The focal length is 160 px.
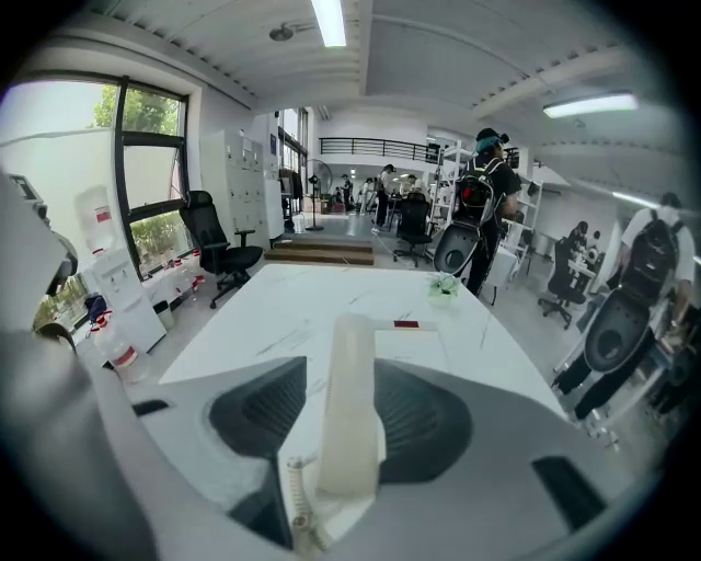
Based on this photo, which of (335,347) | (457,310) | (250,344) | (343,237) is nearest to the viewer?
(335,347)

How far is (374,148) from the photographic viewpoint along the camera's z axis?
4.064 m

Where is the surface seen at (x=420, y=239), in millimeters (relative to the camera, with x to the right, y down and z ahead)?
(1193, -646, 2392)

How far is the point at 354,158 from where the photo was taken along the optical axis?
424.6 cm

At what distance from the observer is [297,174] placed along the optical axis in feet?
12.371

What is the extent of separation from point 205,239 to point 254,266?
1.037 meters

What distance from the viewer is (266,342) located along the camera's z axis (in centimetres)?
28.1

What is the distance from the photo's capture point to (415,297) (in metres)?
0.429

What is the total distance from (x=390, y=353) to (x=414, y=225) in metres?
2.832

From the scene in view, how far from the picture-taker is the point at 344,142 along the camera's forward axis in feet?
13.229

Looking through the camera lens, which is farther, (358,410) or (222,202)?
(222,202)

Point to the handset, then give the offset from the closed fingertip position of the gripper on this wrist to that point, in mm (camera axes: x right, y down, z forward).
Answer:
(351, 407), offset (14, 66, 28)

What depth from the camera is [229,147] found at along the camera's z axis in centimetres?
136.3

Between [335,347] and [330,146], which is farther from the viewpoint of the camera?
[330,146]

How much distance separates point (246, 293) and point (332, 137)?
5533 millimetres

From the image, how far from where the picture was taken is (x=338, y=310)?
1.232 ft

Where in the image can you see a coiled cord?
(298, 494)

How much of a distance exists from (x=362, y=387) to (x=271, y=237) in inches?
117.82

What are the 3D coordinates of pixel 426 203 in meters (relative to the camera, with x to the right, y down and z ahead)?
(1.407, -1.313, 2.470)
